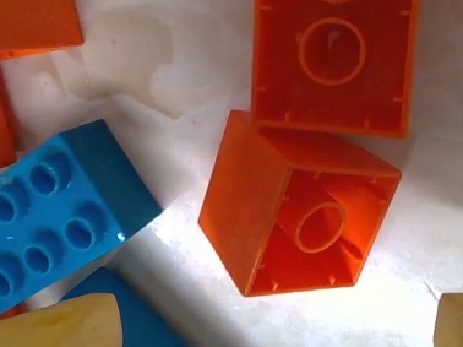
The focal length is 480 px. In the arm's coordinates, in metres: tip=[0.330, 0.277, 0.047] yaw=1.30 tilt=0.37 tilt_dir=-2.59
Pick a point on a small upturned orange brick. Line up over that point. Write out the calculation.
Small upturned orange brick: pixel (299, 204)
Where the gripper would land: (293, 285)
Offset right in the picture: about 0.002 m
Offset up in the picture: about 0.019 m
Picture right, in the arm's axes = (cos(yaw), sin(yaw)) = (cos(1.30), sin(1.30)) = (0.267, 0.964)
Picture up, in the arm's axes = (-sin(yaw), cos(yaw)) = (-0.964, 0.267)
Move = offset right * picture right + offset up * picture up = 0.002 * (0.267, 0.964) + 0.019 * (-0.964, 0.267) = (-0.018, 0.007) m
New position = tip + move = (0.330, 0.277) + (-0.018, 0.007) = (0.312, 0.284) m
Length of the move = sqrt((-0.018)^2 + 0.007^2) = 0.019 m
Already lined up (within 0.02 m)? 0.019 < 0.02, so yes
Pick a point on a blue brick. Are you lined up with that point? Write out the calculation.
Blue brick: pixel (36, 216)
Where the gripper would land: (293, 285)
Offset right in the picture: about -0.070 m
Offset up in the picture: about 0.008 m
Picture right, in the arm's axes = (cos(yaw), sin(yaw)) = (cos(1.30), sin(1.30)) = (0.267, 0.964)
Picture up, in the arm's axes = (-sin(yaw), cos(yaw)) = (-0.964, 0.267)
Move = offset right * picture right + offset up * picture up = -0.070 * (0.267, 0.964) + 0.008 * (-0.964, 0.267) = (-0.026, -0.065) m
New position = tip + move = (0.330, 0.277) + (-0.026, -0.065) = (0.304, 0.212) m
Length of the move = sqrt((-0.026)^2 + (-0.065)^2) = 0.070 m
Lined up (within 0.02 m)? 0.070 >= 0.02, so no
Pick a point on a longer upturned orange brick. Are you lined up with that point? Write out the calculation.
Longer upturned orange brick: pixel (339, 1)
Where the gripper would land: (293, 285)
Offset right in the picture: about 0.009 m
Offset up in the picture: about 0.060 m
Picture right, in the arm's axes = (cos(yaw), sin(yaw)) = (cos(1.30), sin(1.30)) = (0.267, 0.964)
Picture up, in the arm's axes = (-sin(yaw), cos(yaw)) = (-0.964, 0.267)
Move = offset right * picture right + offset up * picture up = 0.009 * (0.267, 0.964) + 0.060 * (-0.964, 0.267) = (-0.055, 0.025) m
New position = tip + move = (0.330, 0.277) + (-0.055, 0.025) = (0.275, 0.302) m
Length of the move = sqrt((-0.055)^2 + 0.025^2) = 0.060 m
Lined up (within 0.02 m)? 0.060 >= 0.02, so no
